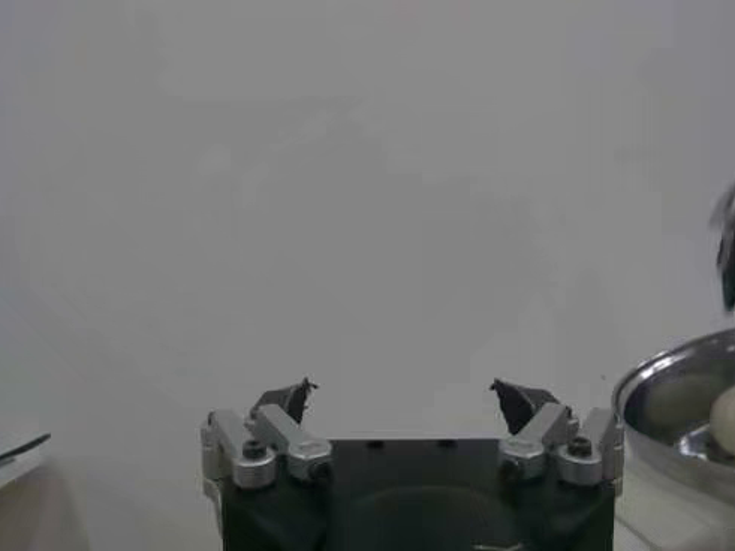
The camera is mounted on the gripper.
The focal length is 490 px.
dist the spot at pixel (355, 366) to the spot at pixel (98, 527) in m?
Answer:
Roughly 0.437 m
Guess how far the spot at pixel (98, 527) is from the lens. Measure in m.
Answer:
Roughly 0.700 m
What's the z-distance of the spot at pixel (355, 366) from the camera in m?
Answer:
Roughly 0.674 m
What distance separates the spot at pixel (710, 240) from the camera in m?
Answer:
Roughly 0.654 m
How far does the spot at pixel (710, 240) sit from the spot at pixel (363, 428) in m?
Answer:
Roughly 0.540 m
